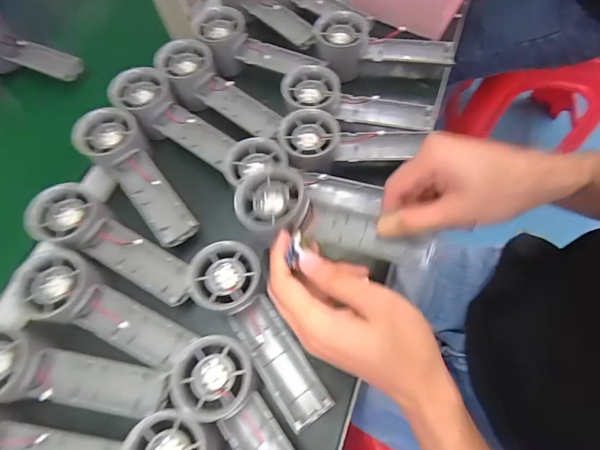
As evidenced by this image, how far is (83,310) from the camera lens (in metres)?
0.328

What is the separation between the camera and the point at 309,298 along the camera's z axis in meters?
0.245

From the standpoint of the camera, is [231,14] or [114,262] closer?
[114,262]

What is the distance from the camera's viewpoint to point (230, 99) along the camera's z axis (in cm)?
41.5

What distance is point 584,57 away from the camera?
2.525ft

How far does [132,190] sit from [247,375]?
22.2 cm

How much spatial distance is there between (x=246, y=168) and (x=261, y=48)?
17.5 cm

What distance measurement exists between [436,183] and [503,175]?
0.147 ft

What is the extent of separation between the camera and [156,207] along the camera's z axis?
37.7cm

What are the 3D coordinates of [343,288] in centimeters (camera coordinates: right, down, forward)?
(2.8, 4.1, 24.2)

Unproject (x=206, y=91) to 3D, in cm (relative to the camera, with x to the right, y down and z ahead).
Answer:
(-10.3, -14.8, 41.7)

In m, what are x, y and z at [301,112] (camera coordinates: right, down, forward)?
(0.002, -0.112, 0.372)

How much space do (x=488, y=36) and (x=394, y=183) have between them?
2.223 ft

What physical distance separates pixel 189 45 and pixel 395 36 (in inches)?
9.23

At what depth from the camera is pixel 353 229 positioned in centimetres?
30.1

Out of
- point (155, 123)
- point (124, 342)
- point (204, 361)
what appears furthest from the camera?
point (155, 123)

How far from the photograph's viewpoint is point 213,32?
0.436 meters

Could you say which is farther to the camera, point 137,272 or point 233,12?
point 233,12

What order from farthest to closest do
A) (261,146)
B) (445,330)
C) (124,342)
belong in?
1. (445,330)
2. (261,146)
3. (124,342)

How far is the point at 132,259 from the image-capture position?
1.141 ft

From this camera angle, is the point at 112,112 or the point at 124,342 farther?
the point at 112,112

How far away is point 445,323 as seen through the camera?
0.458 metres

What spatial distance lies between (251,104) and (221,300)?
223mm
